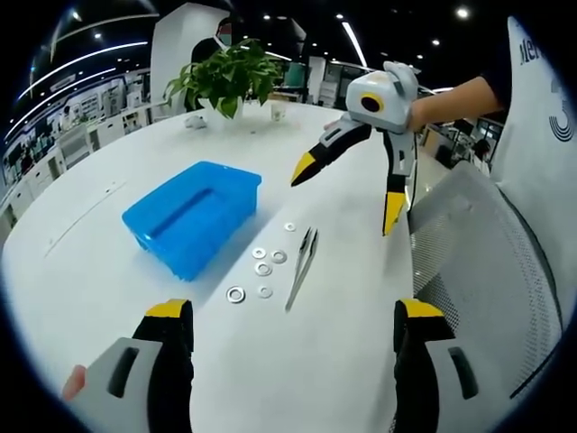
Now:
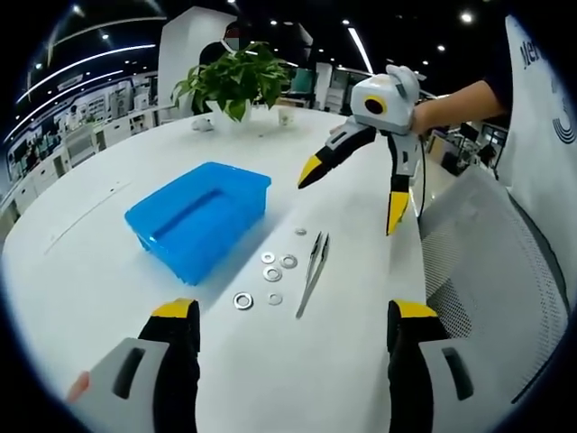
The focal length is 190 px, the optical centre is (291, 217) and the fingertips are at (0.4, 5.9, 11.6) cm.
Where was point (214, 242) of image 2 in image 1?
[207, 240]
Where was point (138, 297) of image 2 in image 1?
[136, 294]
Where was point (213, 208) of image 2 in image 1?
[206, 207]
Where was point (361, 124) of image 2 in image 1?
[356, 122]
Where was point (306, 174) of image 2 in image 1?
[300, 172]
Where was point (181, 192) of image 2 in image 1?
[175, 192]
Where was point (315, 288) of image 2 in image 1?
[303, 282]
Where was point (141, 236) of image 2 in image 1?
[138, 236]
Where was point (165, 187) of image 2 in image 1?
[160, 187]
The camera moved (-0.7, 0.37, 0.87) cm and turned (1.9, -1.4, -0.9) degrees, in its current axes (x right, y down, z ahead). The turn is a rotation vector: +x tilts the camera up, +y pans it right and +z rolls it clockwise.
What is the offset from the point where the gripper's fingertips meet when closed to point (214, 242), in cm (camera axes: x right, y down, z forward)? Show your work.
Same point in image 1: (207, 240)
Lens distortion: small
Without the rotation = (207, 240) rotated by (-1.9, 1.4, 0.9) degrees = (212, 245)
Disparity in y = 245 - 242 = 3 px, too small to triangulate
Depth by eye ≈ 17.8 cm
Right of the camera ≈ -7.7 cm
Down from the camera ≈ 2.5 cm
From the fingertips = (right, down, depth) - fingertips = (-7.7, 2.5, 17.8) - (0.4, 5.9, 11.6) = (-8.1, -3.4, 6.2) cm
Would the fingertips close on that exact spot? no
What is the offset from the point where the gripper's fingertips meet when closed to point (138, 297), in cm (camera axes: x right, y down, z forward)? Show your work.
Same point in image 1: (136, 294)
Lens distortion: too large to triangulate
Depth by eye ≈ 14.0 cm
Right of the camera ≈ -16.3 cm
Down from the camera ≈ 8.5 cm
From the fingertips = (right, down, depth) - fingertips = (-16.3, 8.5, 14.0) - (0.4, 5.9, 11.6) = (-16.7, 2.6, 2.4) cm
Would the fingertips close on that exact spot? no
